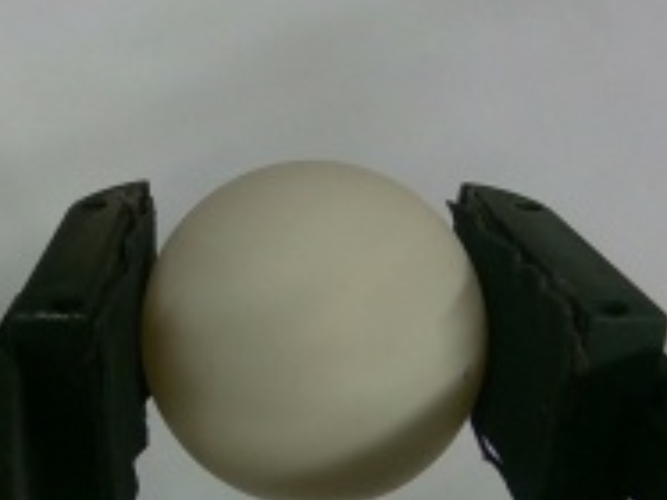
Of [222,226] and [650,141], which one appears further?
[650,141]

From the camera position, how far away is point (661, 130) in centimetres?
27.4

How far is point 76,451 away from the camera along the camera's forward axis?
0.076 meters

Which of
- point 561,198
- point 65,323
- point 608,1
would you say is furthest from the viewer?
point 608,1

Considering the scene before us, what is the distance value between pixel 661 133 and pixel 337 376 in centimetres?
22.3

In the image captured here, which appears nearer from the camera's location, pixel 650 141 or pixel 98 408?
pixel 98 408

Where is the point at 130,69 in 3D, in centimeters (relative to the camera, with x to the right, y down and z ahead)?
(-7.0, -6.2, 25.6)

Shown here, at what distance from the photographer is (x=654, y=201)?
0.267m

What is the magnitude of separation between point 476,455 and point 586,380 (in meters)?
0.169

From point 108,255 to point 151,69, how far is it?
0.611 ft

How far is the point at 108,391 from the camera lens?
77 millimetres

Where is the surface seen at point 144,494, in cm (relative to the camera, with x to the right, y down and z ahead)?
(-5.6, 7.1, 22.3)

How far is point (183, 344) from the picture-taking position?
8.7 cm

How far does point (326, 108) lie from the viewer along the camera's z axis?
0.261 metres

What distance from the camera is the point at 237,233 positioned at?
0.092 meters

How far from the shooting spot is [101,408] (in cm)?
7.6

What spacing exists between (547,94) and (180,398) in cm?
21.7

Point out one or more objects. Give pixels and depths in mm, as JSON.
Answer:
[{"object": "cream-coloured ball", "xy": [315, 330], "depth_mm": 87}]
